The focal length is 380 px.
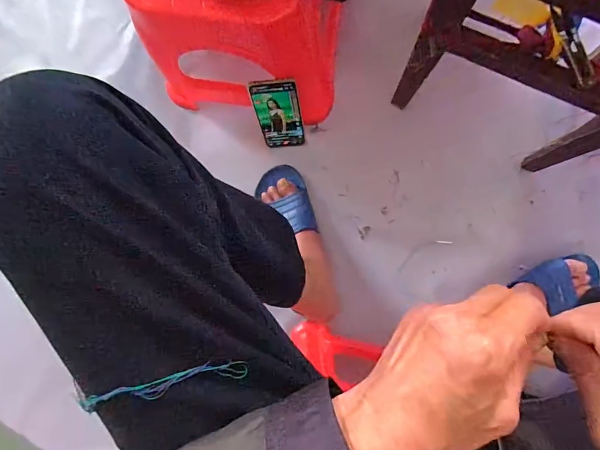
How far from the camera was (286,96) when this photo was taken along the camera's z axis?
2.009ft

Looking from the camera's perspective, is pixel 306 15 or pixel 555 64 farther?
pixel 306 15

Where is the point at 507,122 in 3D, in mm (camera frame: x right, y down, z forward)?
(373, -183, 672)

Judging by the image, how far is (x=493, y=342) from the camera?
19.5 centimetres

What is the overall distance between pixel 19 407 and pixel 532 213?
104.3 centimetres

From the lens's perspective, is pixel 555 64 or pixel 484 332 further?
pixel 555 64

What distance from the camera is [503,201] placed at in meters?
0.68

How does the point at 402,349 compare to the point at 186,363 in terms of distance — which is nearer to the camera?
the point at 402,349

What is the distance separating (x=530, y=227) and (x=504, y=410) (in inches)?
22.39

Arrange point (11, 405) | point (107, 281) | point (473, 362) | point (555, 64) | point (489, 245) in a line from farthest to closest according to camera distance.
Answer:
point (11, 405)
point (489, 245)
point (555, 64)
point (107, 281)
point (473, 362)

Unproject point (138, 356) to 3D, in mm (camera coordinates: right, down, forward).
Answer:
(-114, 94, 279)

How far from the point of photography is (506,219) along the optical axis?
2.235ft

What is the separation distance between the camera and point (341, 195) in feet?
2.37

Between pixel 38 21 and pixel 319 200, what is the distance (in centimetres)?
65.2

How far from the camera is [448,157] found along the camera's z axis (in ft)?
2.26

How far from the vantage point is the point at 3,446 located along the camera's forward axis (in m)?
0.79

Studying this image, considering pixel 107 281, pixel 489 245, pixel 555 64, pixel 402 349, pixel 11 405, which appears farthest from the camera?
pixel 11 405

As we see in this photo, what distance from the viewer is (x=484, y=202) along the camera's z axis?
0.68 m

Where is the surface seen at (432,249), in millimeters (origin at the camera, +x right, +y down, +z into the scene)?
(242, 44, 689)

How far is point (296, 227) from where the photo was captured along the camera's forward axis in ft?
2.19

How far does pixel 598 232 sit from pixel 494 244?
18.7 centimetres

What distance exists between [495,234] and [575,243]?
0.14 metres

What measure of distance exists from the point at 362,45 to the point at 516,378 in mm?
684
